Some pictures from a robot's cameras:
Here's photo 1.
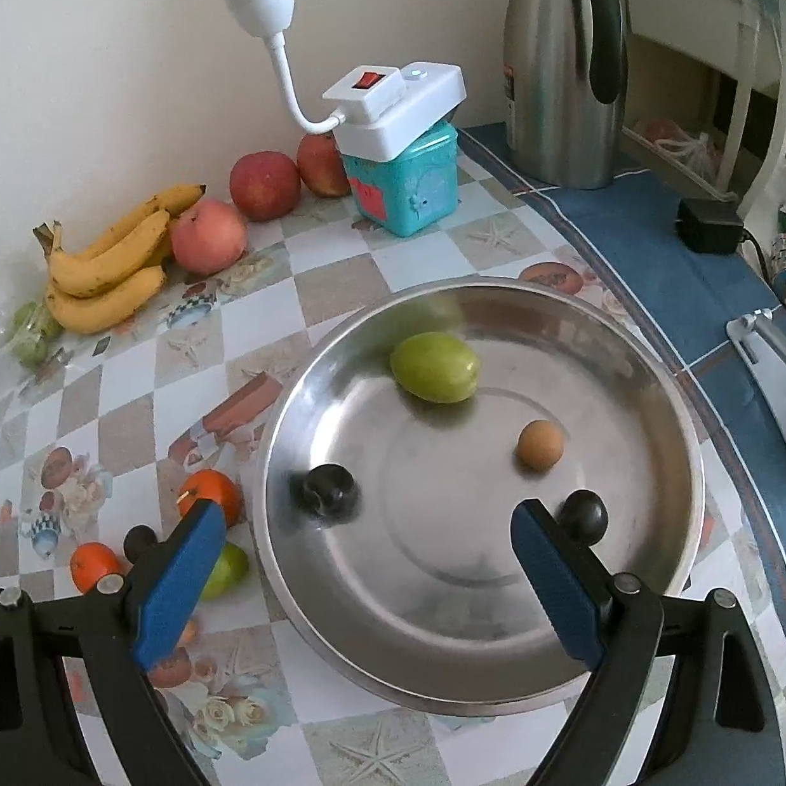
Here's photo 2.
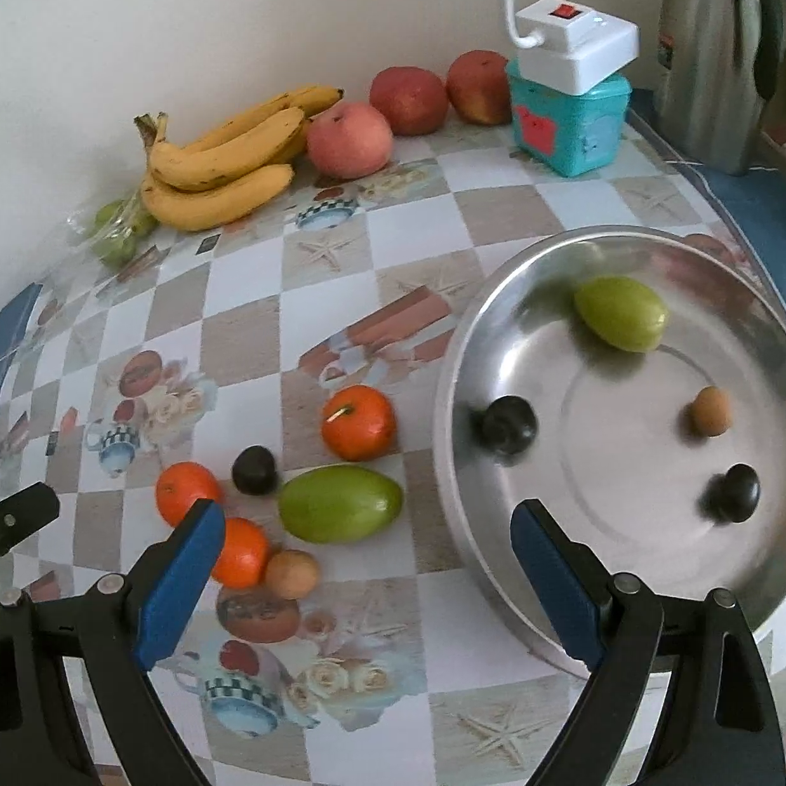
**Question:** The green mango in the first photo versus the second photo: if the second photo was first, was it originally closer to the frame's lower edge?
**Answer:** Yes

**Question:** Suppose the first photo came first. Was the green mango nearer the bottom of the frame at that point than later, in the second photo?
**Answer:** No

